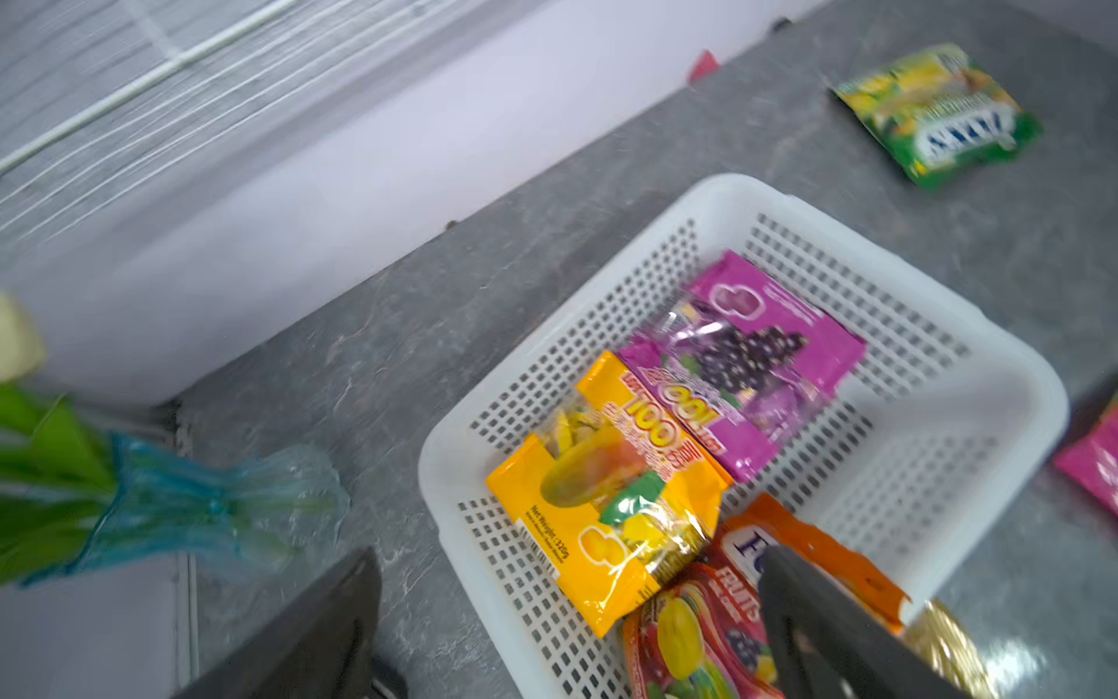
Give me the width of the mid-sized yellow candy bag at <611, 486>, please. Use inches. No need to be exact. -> Around 5 in across.
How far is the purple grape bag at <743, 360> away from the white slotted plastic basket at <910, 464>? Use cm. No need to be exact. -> It's about 13 cm.
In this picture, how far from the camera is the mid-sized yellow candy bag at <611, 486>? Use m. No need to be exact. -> The depth is 0.29 m.
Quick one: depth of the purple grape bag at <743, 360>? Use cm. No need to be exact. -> The depth is 31 cm.
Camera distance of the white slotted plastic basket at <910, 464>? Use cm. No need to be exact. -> Close to 27 cm.
